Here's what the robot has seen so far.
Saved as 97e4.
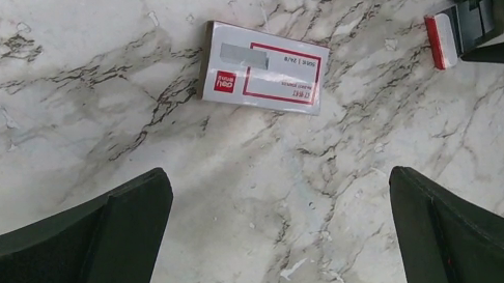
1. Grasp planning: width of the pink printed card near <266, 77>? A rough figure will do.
4 cm
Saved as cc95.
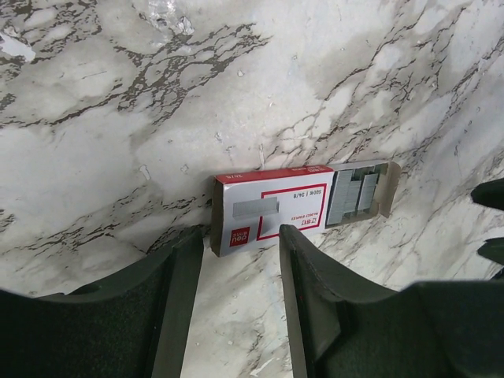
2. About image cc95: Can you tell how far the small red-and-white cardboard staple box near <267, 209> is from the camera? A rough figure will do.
It's about 15 cm away.
